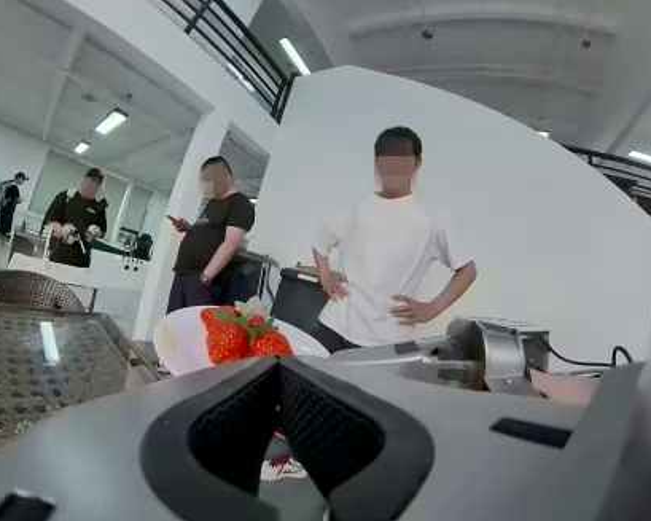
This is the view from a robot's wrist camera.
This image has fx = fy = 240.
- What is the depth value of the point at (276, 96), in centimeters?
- The point at (276, 96) sits about 273 cm away.
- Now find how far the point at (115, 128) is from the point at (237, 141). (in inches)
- Best guess: 88 in.
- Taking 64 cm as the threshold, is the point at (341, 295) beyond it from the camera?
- Yes.
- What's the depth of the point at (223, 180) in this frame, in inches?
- Maybe 51 in.
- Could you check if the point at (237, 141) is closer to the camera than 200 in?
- Yes.
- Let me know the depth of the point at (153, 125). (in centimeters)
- Approximately 248 cm.
